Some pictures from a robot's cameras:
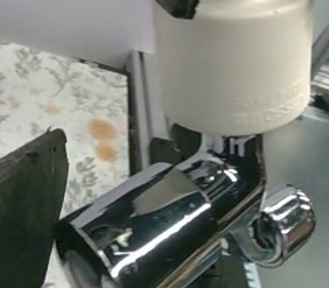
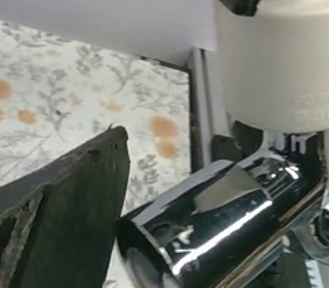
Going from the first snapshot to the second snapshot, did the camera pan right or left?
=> left
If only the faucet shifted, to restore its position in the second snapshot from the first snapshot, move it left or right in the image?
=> right
